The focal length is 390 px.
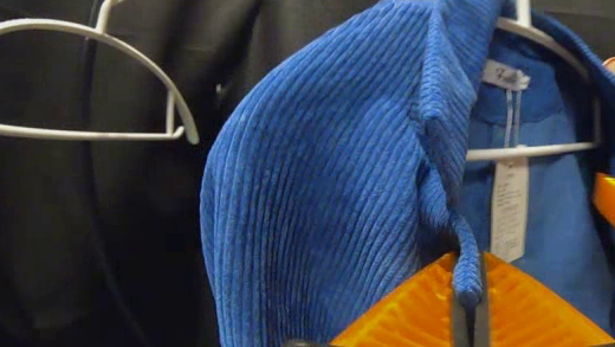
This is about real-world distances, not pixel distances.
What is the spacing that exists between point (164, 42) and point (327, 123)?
493 millimetres

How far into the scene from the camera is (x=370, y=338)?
0.319 feet

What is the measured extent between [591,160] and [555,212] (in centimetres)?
7.0

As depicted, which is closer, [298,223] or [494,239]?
[298,223]

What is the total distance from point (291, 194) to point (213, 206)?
2.9 cm

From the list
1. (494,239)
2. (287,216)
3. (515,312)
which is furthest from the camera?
(494,239)

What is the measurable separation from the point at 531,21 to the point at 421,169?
0.579 ft

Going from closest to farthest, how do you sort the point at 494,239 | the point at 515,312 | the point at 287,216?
the point at 515,312 < the point at 287,216 < the point at 494,239

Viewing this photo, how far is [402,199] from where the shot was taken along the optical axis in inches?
5.34

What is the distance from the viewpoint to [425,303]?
11.0 centimetres

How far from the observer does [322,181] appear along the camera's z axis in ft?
0.463

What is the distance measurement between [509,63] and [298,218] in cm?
17.5

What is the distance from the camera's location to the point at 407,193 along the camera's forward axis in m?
0.136

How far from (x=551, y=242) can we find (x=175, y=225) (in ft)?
1.936

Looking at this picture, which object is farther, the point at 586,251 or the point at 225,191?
the point at 586,251

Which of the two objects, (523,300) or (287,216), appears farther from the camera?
(287,216)

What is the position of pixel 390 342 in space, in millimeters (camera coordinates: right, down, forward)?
(17, 53, 94)

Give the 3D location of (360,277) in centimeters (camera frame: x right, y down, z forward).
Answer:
(1.6, 4.5, 14.0)

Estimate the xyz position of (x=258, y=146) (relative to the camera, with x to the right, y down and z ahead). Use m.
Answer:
(-0.017, -0.010, 0.130)

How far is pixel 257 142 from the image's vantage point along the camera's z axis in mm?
130

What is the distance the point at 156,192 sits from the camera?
590mm

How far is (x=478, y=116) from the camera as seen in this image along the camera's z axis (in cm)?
20.5

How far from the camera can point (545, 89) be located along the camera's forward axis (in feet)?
0.730
